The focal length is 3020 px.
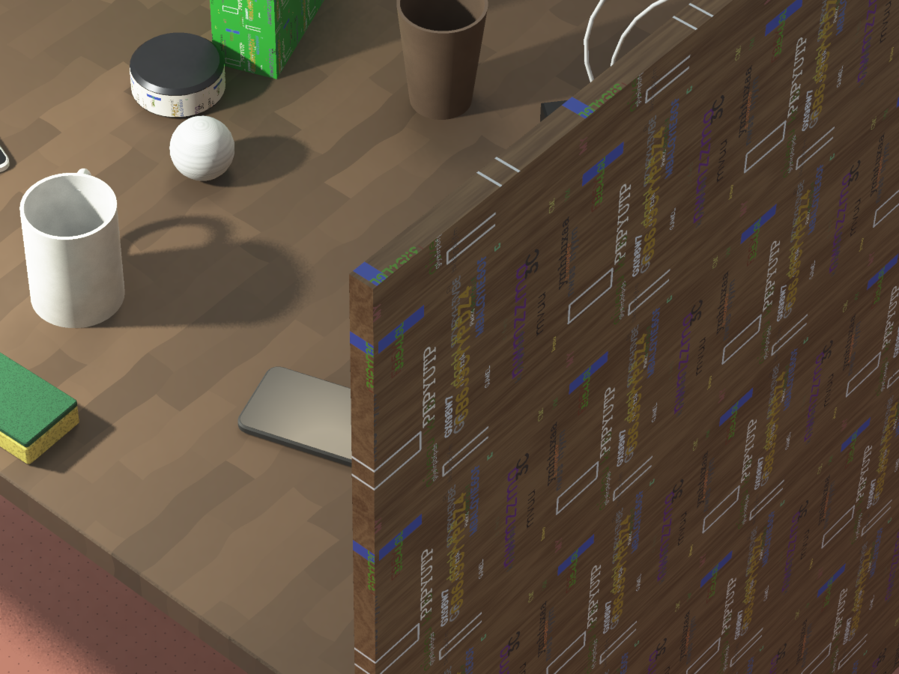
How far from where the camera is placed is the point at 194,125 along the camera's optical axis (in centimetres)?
262.6

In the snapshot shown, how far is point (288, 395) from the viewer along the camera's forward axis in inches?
97.35

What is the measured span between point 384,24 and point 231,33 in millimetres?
158

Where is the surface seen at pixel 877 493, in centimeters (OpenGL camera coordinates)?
(40.2, -14.7, -283.8)

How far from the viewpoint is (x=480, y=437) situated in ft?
6.899

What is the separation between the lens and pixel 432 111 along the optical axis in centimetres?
271.2

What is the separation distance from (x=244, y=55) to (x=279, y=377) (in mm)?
391

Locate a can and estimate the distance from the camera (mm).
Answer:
(177, 75), 2703 mm

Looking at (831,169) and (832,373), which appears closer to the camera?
(831,169)

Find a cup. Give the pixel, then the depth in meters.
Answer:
(441, 53), 2.650 meters

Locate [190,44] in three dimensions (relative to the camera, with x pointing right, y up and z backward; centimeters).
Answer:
(-23.4, 26.4, -273.2)

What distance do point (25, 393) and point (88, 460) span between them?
7.7 centimetres

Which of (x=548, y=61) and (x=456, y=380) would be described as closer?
(x=456, y=380)

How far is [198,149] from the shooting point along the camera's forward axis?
2618mm

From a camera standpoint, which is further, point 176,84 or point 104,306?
point 176,84

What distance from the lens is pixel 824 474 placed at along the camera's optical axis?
269.6 centimetres

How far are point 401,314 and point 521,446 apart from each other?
27.1 centimetres

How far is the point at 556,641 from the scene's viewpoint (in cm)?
239.6

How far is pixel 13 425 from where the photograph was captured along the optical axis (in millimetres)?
2420
